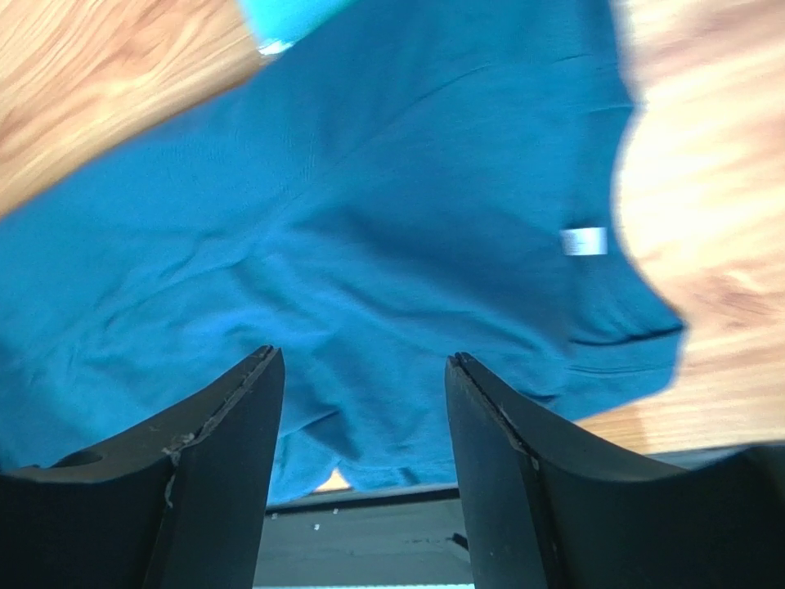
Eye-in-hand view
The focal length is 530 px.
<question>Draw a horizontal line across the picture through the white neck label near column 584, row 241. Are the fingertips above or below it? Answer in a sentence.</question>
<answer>In the picture, the fingertips are below the white neck label near column 584, row 241.</answer>
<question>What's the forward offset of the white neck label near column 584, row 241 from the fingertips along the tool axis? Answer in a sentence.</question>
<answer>The approach depth from the fingertips to the white neck label near column 584, row 241 is about 12.0 cm.</answer>
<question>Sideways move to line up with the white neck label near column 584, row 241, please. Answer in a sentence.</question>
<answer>Measured left/right from the fingertips, the white neck label near column 584, row 241 sits 11.9 cm to the right.</answer>
